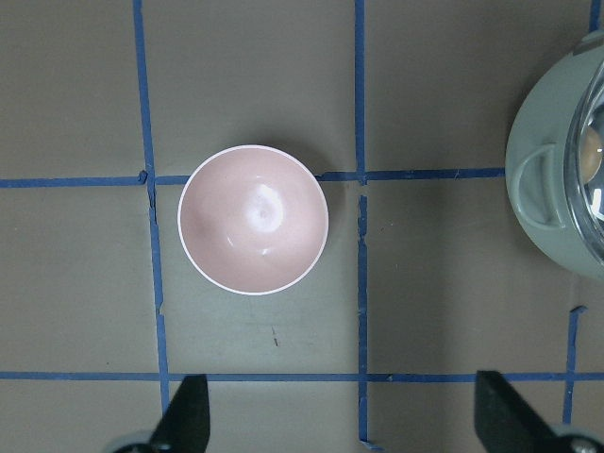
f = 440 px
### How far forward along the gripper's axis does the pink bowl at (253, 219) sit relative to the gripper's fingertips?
333 mm

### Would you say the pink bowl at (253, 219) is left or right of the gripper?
left

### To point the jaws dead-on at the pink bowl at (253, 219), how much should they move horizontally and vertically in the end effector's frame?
left 70 mm / up 32 mm

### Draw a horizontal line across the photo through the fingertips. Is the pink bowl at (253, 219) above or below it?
above

